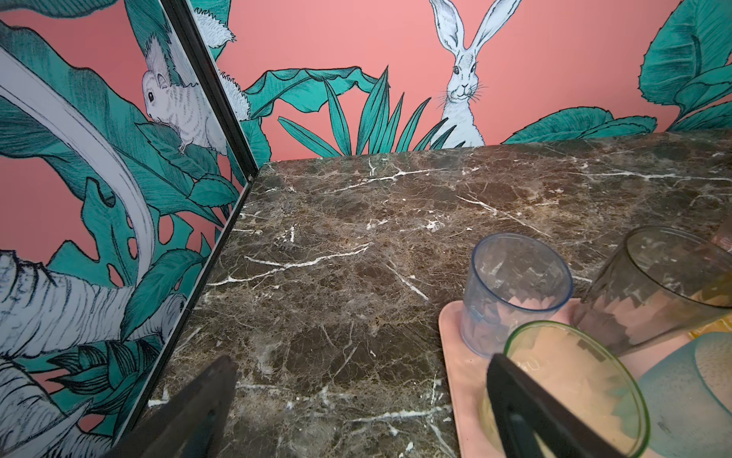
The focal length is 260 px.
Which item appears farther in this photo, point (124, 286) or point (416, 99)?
point (416, 99)

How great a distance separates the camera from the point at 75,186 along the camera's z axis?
0.309 m

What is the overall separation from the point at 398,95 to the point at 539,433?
598mm

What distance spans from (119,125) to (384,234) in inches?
16.93

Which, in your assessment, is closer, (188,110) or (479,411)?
(479,411)

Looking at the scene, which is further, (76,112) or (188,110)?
(188,110)

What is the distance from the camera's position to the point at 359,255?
448mm

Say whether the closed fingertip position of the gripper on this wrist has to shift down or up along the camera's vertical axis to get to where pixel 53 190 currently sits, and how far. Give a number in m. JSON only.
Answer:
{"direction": "up", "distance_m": 0.082}

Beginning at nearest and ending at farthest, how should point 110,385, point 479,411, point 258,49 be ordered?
point 479,411 → point 110,385 → point 258,49

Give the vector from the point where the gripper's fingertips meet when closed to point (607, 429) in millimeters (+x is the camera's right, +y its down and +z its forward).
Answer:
(176, 87, 88)

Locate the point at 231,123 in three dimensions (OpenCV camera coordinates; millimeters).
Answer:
(-301, -216, 613)

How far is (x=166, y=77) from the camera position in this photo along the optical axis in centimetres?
45.4

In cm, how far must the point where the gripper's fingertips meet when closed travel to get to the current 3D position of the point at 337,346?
28.0

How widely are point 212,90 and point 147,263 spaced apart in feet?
1.189

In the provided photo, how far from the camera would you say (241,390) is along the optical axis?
32.7cm

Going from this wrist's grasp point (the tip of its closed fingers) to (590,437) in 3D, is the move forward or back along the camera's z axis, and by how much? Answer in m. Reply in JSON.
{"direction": "back", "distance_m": 0.035}

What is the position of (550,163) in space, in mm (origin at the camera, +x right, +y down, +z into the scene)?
(419, -118, 560)

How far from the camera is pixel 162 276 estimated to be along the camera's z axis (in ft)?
1.406

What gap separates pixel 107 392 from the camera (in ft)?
1.106

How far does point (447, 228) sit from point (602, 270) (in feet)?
0.725

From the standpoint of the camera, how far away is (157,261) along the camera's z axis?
419 mm

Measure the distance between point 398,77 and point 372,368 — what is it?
20.42 inches

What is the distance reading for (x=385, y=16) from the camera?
0.485m

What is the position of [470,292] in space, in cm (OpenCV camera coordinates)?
(11.3, 6.7, 26.0)

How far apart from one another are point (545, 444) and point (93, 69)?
533mm

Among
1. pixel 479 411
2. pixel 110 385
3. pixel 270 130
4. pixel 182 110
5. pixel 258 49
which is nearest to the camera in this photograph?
pixel 479 411

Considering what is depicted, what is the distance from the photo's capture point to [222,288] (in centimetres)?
43.2
